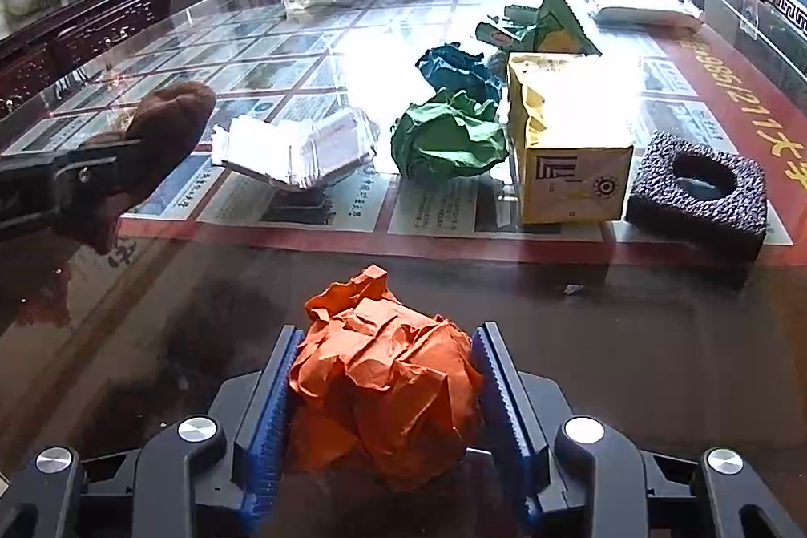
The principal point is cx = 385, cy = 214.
Q1. Tell me the coordinates of the white plastic packet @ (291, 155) in the camera's frame of reference, where the axes are x right, y down, z forward, in cm.
A1. (-4.7, -3.0, 24.5)

